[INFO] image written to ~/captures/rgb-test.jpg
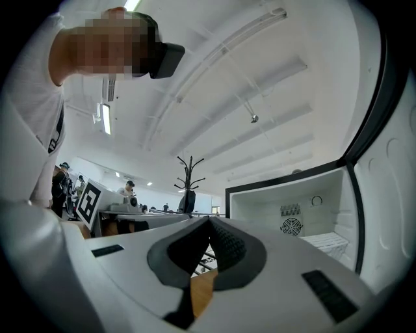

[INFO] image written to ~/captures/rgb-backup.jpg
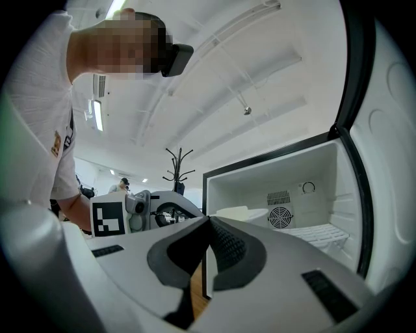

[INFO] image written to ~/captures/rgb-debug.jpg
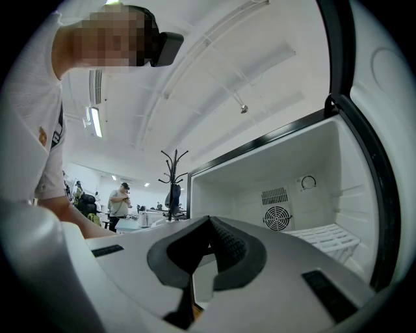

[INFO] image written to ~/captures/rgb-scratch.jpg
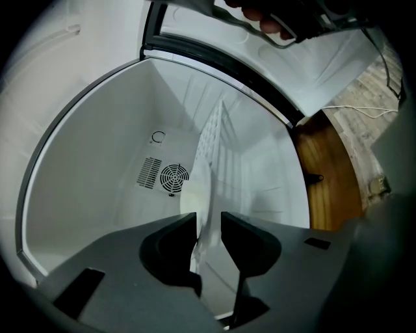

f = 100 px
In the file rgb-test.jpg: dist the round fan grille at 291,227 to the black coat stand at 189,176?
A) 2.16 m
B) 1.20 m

B

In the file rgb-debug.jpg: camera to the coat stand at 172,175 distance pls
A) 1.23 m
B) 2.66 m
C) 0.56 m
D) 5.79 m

A

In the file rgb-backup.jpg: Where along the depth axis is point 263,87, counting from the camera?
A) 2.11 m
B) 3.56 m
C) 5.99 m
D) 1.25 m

A

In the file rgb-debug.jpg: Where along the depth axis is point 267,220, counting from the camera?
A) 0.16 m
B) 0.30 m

B

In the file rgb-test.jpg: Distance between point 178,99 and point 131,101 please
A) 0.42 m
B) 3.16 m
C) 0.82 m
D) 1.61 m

D

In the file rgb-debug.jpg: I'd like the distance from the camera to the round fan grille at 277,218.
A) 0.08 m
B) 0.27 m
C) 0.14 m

B

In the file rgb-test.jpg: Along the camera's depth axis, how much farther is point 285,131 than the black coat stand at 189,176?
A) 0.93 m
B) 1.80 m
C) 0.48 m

B

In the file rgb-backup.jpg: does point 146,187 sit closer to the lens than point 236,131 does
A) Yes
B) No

B

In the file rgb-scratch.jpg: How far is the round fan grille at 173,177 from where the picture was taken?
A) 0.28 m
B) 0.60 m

A

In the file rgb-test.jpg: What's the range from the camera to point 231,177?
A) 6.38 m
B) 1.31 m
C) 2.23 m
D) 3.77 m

A

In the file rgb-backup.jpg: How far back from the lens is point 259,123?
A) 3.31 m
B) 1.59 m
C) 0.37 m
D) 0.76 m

A

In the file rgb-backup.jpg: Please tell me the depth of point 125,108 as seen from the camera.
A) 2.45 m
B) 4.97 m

A

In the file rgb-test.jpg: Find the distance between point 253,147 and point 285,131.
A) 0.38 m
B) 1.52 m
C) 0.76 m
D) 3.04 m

B

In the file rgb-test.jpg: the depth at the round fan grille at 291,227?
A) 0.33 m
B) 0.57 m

A

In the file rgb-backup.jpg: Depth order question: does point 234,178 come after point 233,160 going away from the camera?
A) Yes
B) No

B

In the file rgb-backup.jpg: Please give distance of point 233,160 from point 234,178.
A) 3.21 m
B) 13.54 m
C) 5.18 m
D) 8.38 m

C

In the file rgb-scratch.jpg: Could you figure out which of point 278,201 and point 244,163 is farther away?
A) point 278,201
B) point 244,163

B

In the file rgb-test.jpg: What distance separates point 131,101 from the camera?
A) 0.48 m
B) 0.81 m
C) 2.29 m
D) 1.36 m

C

